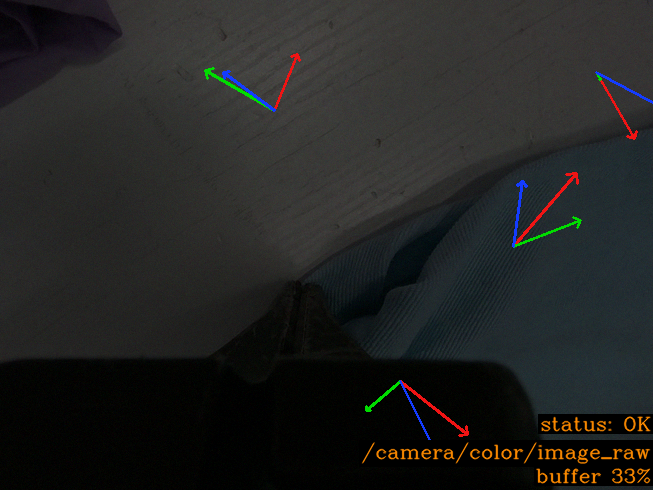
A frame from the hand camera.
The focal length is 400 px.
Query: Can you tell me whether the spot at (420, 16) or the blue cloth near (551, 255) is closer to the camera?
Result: spot at (420, 16)
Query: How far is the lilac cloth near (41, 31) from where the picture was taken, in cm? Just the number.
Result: 10.4
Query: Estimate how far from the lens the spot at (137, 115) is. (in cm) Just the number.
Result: 12.0
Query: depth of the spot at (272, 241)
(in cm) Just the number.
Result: 14.2
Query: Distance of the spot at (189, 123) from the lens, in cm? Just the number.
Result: 12.5
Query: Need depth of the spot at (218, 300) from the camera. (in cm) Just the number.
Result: 14.2
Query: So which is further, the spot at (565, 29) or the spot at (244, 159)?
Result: spot at (565, 29)
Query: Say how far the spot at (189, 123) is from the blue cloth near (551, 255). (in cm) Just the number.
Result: 15.1
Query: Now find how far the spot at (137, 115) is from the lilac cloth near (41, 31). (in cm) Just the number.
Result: 2.9
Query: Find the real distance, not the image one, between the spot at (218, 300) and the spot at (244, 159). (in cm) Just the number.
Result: 5.0
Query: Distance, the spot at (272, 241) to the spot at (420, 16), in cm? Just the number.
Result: 9.3
